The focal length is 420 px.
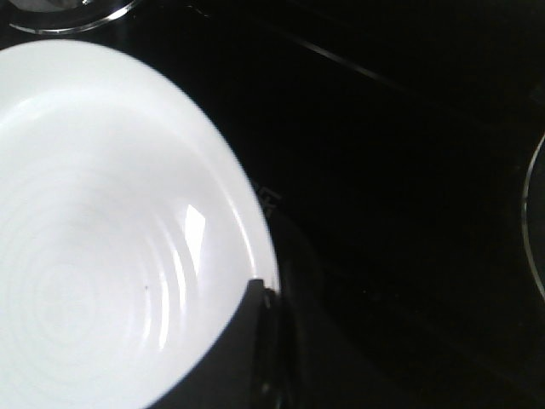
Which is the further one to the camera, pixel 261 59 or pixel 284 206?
pixel 261 59

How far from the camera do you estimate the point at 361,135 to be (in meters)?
0.237

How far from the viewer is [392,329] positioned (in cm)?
21.6

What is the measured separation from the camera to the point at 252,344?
0.261ft

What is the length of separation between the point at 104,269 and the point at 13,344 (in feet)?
0.133

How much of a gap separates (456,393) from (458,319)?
3.4 centimetres

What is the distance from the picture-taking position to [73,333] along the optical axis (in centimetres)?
14.2

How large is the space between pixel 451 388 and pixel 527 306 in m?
0.055

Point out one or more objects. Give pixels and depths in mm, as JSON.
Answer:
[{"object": "plate", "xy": [102, 238], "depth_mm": 145}]

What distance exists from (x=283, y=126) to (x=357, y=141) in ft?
0.143

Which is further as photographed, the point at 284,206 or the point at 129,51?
the point at 129,51

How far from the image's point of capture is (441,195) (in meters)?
0.226

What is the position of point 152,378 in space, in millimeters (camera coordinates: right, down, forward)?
(-38, 60, 138)

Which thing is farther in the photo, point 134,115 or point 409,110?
point 409,110

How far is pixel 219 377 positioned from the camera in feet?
0.228

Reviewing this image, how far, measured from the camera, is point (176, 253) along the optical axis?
0.467 feet

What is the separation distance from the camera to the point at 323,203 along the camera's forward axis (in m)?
0.233

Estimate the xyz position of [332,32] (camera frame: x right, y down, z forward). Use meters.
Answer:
(0.038, -0.097, 0.253)
